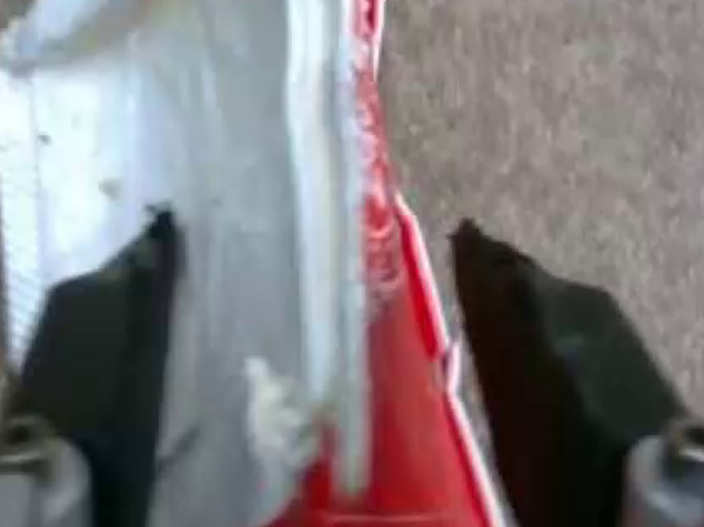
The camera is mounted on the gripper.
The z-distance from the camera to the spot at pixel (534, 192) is 0.200 m.
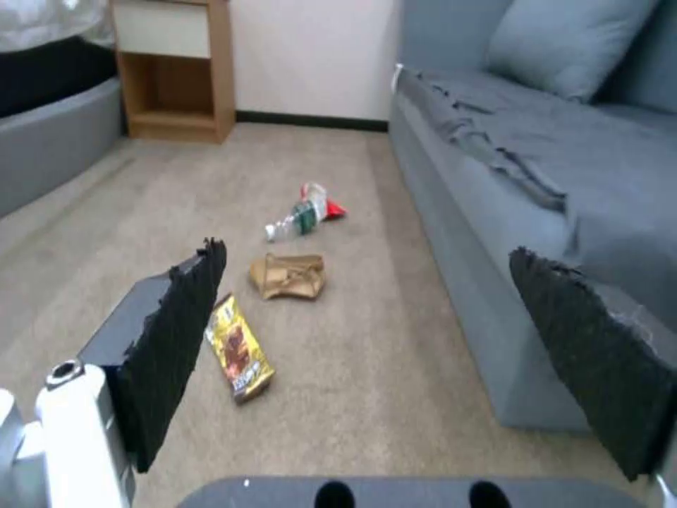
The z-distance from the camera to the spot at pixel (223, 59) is 1.569 m.
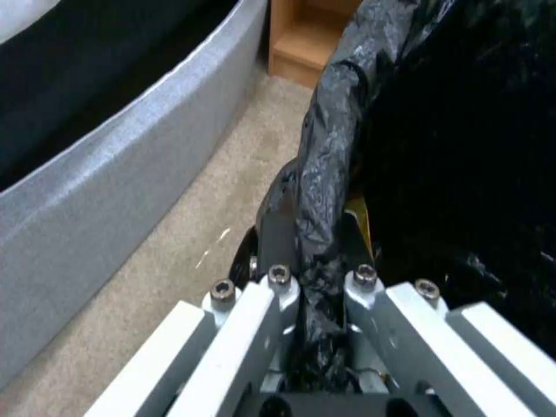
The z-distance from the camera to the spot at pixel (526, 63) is 0.150 m.
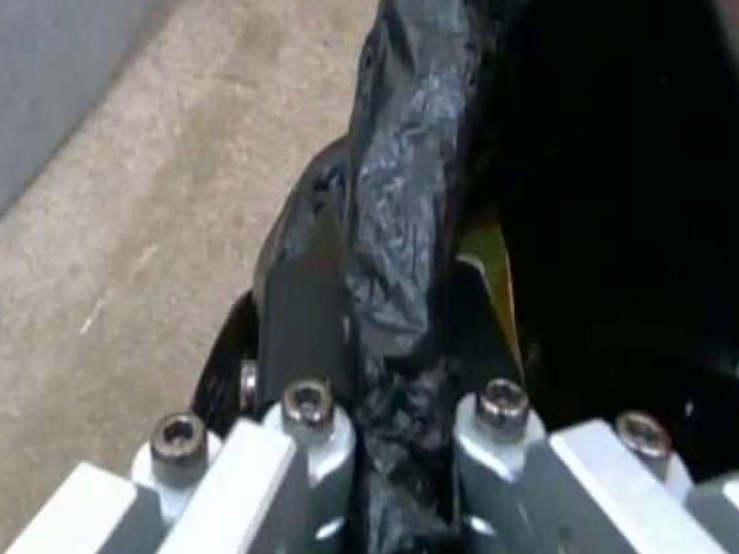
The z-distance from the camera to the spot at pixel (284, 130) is 0.595 m.
